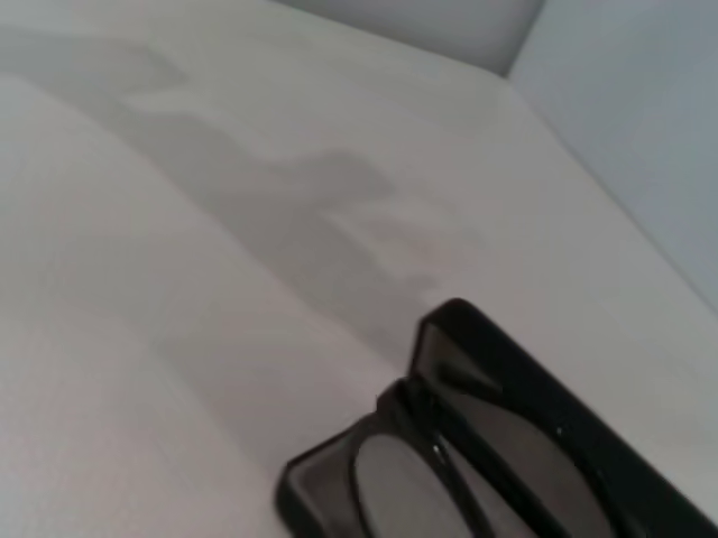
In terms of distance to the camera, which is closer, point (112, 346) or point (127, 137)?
point (112, 346)

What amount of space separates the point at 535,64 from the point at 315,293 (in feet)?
1.37

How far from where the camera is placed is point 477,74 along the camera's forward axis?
644 millimetres

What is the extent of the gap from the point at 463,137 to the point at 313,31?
0.15 m

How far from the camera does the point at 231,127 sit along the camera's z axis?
0.38 meters

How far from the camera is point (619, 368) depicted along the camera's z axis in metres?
0.36

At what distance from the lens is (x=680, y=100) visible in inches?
19.34

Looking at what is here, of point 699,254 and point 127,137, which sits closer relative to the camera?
point 127,137

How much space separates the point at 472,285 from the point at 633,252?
0.598 ft

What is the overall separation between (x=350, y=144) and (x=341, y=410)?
21.6 cm

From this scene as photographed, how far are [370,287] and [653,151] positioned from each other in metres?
0.30

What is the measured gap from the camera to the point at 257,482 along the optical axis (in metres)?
0.22

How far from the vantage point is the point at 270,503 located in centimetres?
21.7

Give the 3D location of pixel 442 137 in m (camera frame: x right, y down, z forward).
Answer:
(0.056, -0.098, 0.499)

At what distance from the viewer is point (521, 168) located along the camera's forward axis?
20.34 inches

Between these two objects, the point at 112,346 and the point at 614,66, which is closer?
the point at 112,346

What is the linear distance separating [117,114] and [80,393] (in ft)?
0.57

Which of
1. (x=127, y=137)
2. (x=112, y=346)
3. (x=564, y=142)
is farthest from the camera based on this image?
(x=564, y=142)

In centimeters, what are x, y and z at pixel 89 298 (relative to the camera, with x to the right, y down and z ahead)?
(-10.0, 1.0, 24.8)

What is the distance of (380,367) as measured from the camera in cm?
28.6

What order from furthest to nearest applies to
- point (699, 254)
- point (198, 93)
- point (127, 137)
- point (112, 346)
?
point (699, 254) > point (198, 93) > point (127, 137) > point (112, 346)

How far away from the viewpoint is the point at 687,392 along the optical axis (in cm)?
37.5

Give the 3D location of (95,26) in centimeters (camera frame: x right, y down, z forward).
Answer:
(-15.9, -14.4, 40.4)
